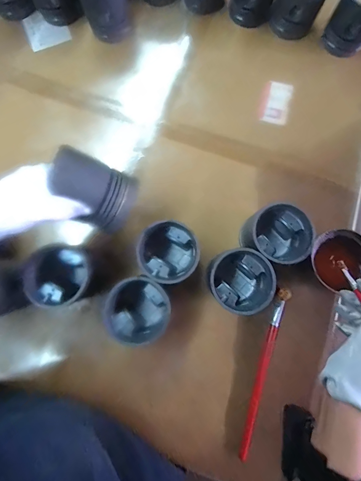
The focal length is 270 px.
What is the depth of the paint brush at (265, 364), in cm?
45.7
